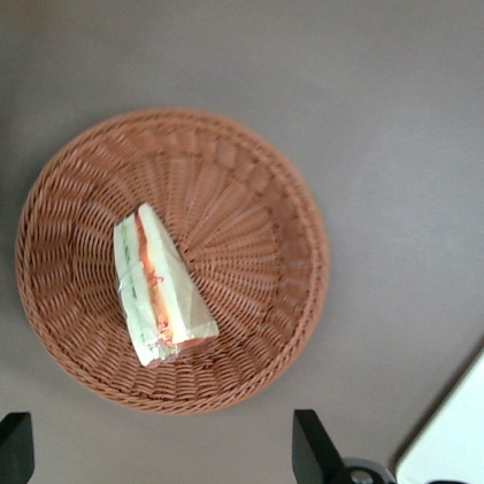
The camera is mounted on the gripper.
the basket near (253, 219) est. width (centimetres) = 29.6
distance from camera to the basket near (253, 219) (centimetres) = 45.1
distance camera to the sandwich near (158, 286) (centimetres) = 38.7
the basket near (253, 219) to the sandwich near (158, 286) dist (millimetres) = 127
